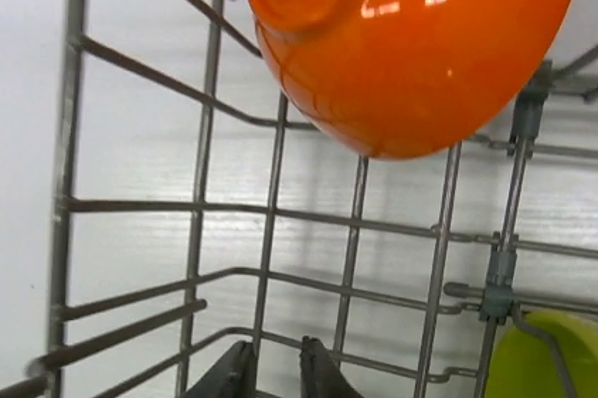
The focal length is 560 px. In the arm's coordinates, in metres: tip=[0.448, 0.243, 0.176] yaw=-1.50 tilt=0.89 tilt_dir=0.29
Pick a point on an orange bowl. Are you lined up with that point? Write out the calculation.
Orange bowl: at (408, 36)
Spot straight below the gripper: (358, 313)
Error right in the image ~ 0.034 m
Error up in the image ~ 0.086 m
Image right, in the arm's axes = (cos(yaw), sin(yaw)) = (cos(-1.50), sin(-1.50)) = (0.071, -0.997)
Image up, in the arm's axes = (-sin(yaw), cos(yaw)) = (0.997, 0.071)
Move = error right * image right + error up * image up = 0.034 * (0.071, -0.997) + 0.086 * (0.997, 0.071) = (0.088, -0.028) m
Target = tip + move = (0.448, 0.243) + (0.088, -0.028) = (0.536, 0.215) m
Length of the move = sqrt(0.088**2 + (-0.028)**2) = 0.092 m
Lined up (within 0.02 m)? 0.092 >= 0.02, so no
